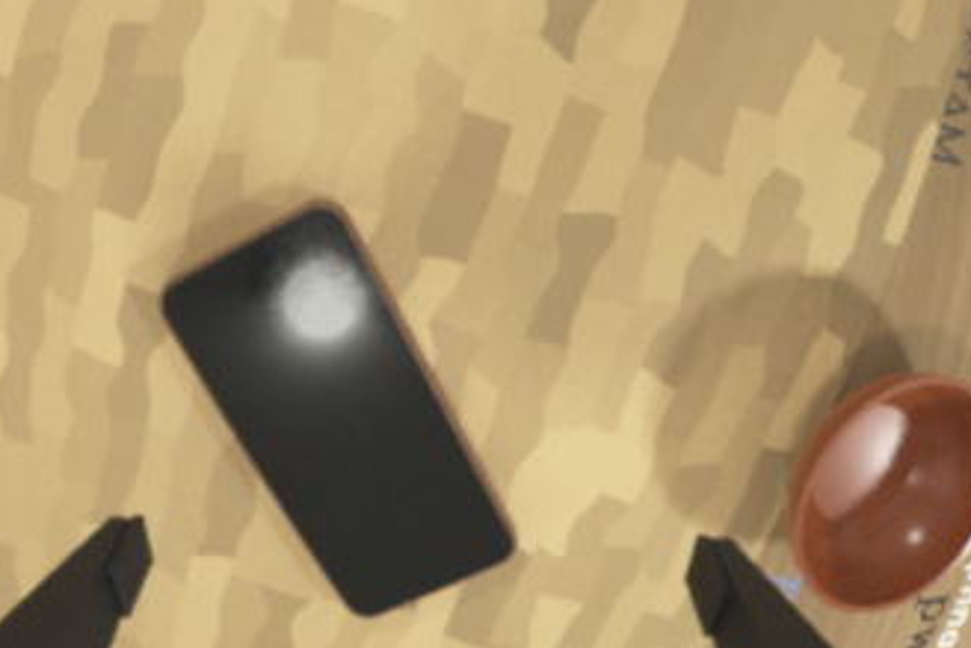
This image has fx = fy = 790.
In the gripper's frame of reference, is the spot at (652, 613) up or down from the jaws' axis, and how much?
a: up: 0.125 m b: down: 0.125 m
Answer:
b
Estimate the camera's range to the bowl seen at (895, 489).
a: 0.515 m b: 0.278 m
Answer:
b
Which of the two, the phone seen at (338, 409) or the spot at (1, 380), is closer to the fingers of the gripper?
a: the phone seen at (338, 409) b: the spot at (1, 380)
Answer:
a
